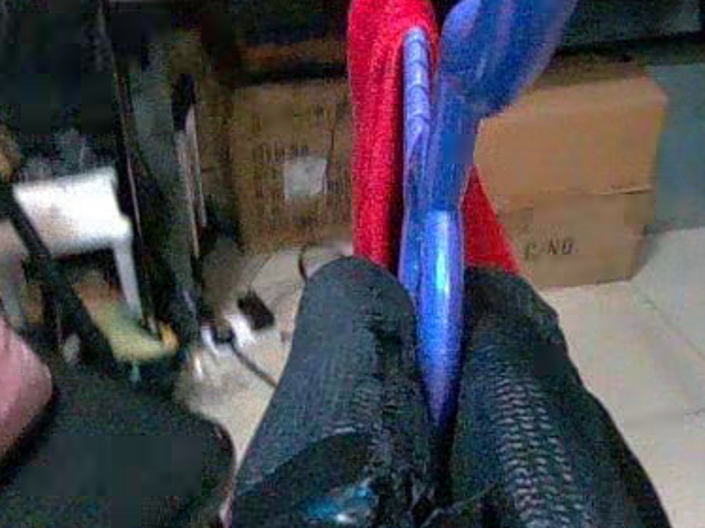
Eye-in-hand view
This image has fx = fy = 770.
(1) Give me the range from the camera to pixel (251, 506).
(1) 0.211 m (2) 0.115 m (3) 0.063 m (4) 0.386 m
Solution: (3)
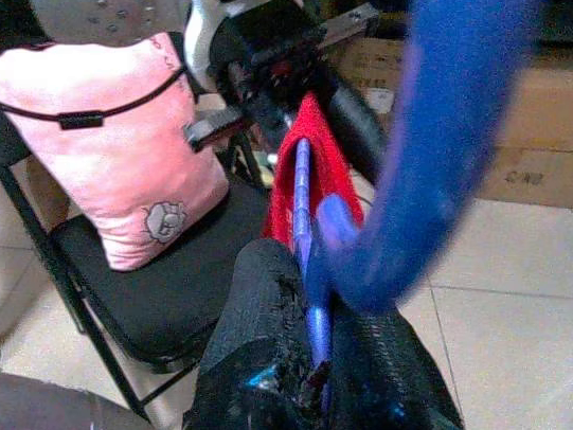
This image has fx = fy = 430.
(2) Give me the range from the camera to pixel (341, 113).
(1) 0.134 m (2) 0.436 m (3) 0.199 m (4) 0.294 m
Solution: (3)
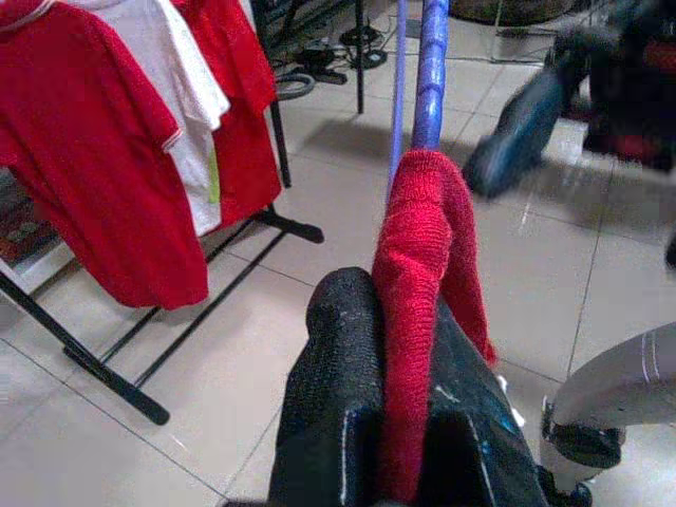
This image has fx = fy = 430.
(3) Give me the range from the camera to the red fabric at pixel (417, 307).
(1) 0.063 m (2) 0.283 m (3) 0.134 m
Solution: (1)
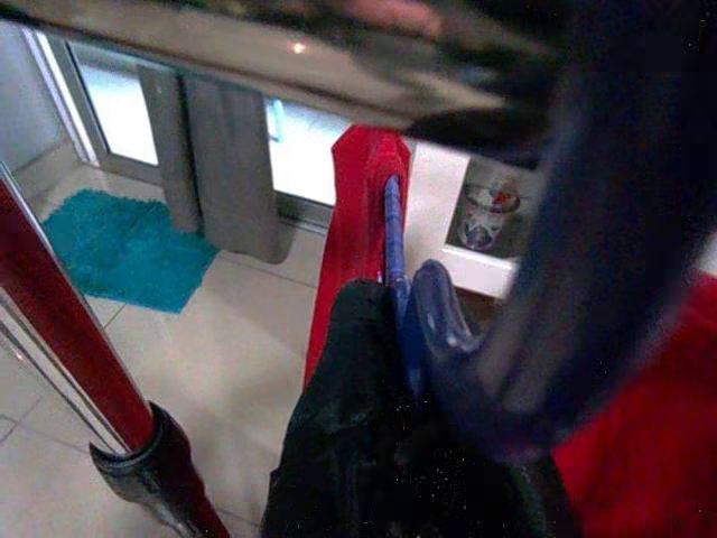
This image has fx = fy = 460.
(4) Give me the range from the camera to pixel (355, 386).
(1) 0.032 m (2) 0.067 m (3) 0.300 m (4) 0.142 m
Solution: (2)
